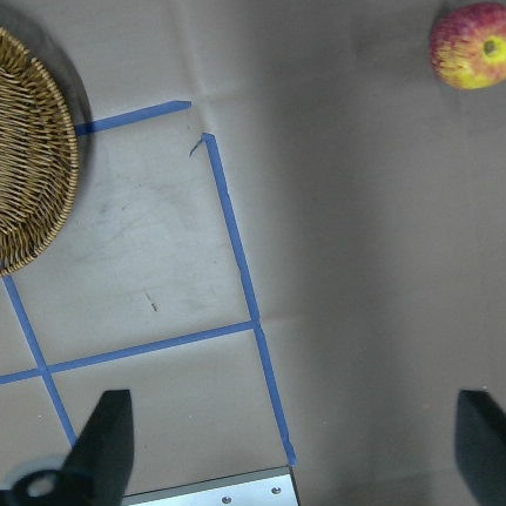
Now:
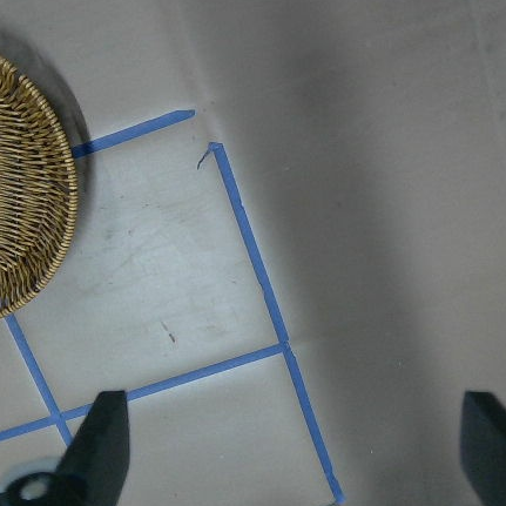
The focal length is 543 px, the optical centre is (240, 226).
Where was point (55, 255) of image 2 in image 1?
[54, 225]
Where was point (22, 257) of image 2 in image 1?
[22, 223]
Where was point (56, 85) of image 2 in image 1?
[65, 67]
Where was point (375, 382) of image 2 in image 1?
[333, 360]
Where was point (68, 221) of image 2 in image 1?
[68, 195]
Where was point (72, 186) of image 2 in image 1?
[73, 163]
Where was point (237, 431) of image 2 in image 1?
[206, 394]
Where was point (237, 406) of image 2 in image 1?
[208, 373]
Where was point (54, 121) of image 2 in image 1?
[61, 103]
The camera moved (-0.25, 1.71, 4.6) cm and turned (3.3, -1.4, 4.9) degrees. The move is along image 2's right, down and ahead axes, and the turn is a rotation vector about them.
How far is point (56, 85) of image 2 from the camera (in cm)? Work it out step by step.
Match in image 1: (65, 67)
Lens distortion: small
Without the rotation = (65, 67) rotated by (-3.3, 1.4, -4.9) degrees = (71, 116)
Parallax in y = 116 - 85 = 31 px
Pixels from centre = 116 - 226 = -110 px
Depth = (focal length * move down - pixels from centre * move ahead) / parallax = (543 * 1.71 - (-110) * 4.6) / 31 = (928.53 - (-506)) / 31 = 1434.53 / 31 = 46.3 cm
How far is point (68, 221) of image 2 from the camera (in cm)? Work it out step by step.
Match in image 1: (68, 195)
Lens distortion: small
Without the rotation = (68, 195) rotated by (-3.3, 1.4, -4.9) degrees = (82, 240)
Parallax in y = 240 - 221 = 19 px
Pixels from centre = 240 - 226 = 14 px
Depth = (focal length * move down - pixels from centre * move ahead) / parallax = (543 * 1.71 - 14 * 4.6) / 19 = (928.53 - 64.4) / 19 = 864.13 / 19 = 45.5 cm
